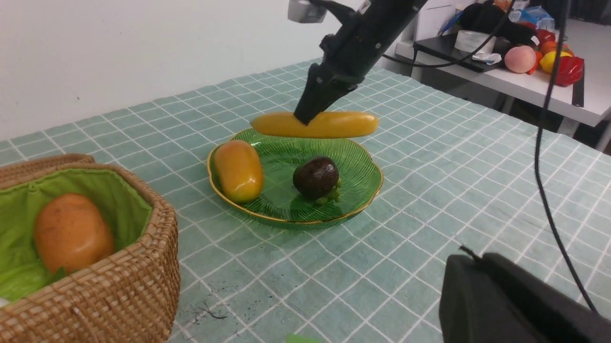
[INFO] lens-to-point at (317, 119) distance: 55.4cm
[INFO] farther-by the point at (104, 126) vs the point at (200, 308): 30.6cm
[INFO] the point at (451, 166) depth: 78.4cm
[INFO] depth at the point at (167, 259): 36.5cm
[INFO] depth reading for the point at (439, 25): 145.9cm
